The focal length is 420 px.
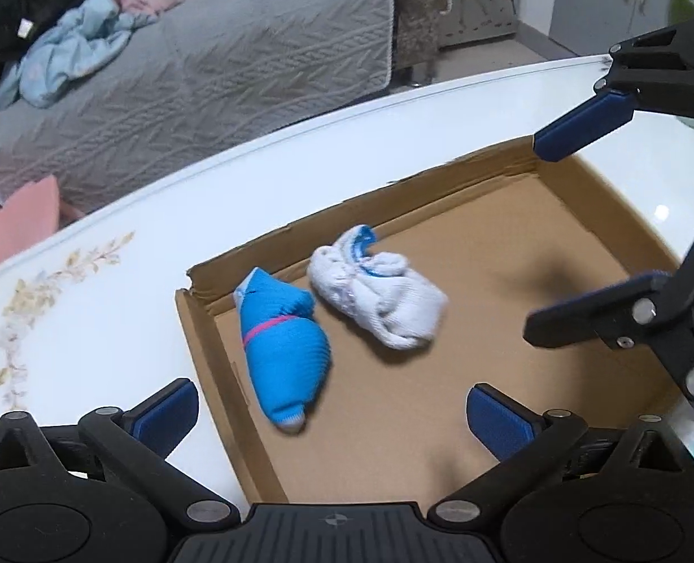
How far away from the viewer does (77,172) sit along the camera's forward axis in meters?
0.812

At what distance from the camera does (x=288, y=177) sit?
1.167 ft

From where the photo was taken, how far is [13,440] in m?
0.066

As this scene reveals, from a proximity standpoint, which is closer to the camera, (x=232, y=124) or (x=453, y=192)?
(x=453, y=192)

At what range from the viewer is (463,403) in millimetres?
236

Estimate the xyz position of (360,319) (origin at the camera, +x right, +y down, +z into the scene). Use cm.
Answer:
(0.8, 2.1, 23.9)

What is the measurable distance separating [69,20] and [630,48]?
1040 mm

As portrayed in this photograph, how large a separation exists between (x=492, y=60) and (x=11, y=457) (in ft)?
4.927

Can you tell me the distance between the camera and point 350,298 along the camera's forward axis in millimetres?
237

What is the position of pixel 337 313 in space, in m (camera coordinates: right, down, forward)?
(-0.006, 0.021, 0.273)

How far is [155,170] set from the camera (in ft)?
3.024

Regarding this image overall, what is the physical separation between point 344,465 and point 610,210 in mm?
257

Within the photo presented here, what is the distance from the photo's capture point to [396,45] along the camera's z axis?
0.991 meters

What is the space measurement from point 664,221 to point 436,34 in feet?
3.165

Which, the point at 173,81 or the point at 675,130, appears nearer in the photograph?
the point at 675,130

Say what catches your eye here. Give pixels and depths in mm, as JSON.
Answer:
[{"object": "shallow cardboard box", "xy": [450, 185], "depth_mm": 304}, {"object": "white table", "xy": [71, 269], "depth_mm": 320}, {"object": "grey sofa", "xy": [235, 55], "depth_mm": 815}]

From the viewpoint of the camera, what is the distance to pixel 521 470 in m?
0.072

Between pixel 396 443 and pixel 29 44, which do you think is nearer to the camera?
pixel 396 443
